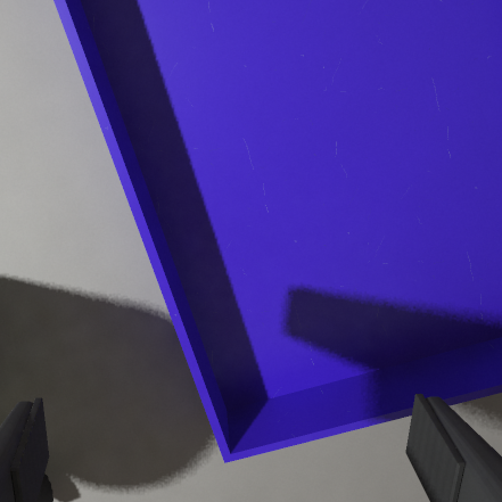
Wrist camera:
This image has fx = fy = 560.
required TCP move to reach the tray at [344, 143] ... right: 4 centimetres; up: 4 centimetres; forward: 9 centimetres
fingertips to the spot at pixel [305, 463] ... right: 4 centimetres; down: 9 centimetres; forward: 8 centimetres
